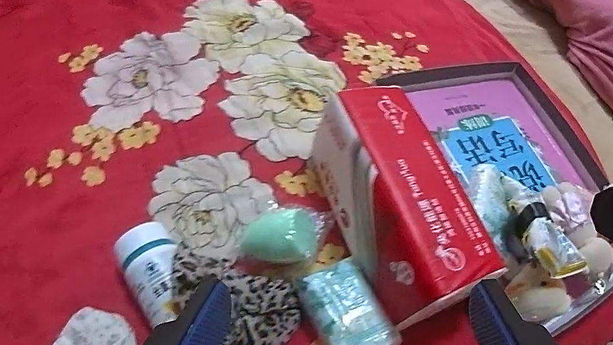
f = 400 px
[request] Which direction, left or right, is a sideways-moving arm going if it passes over the green sponge before the bottle @ [144, 250]?
A: right B: left
[reply] B: left
[request] If the image were mirrored left-to-right, which side would the green sponge be on relative to the bottle @ [144, 250], left or right?
A: left B: right
[reply] A: left
